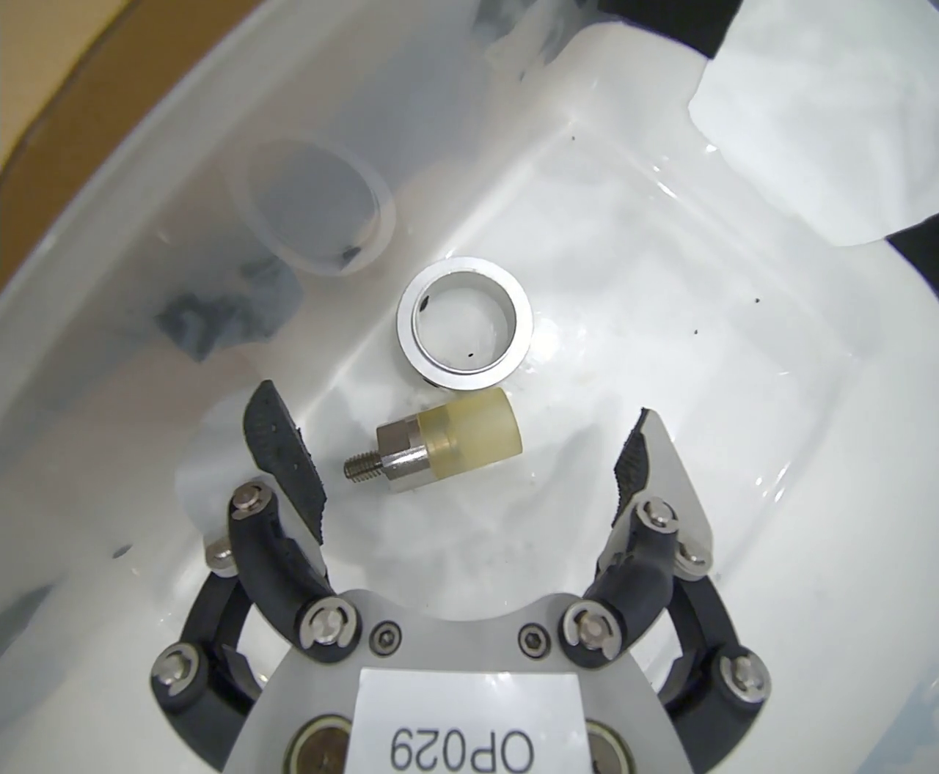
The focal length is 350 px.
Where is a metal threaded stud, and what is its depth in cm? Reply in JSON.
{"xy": [447, 442], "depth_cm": 11.5}
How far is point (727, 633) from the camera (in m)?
0.067
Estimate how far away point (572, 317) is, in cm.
14.2
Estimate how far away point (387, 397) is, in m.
0.138
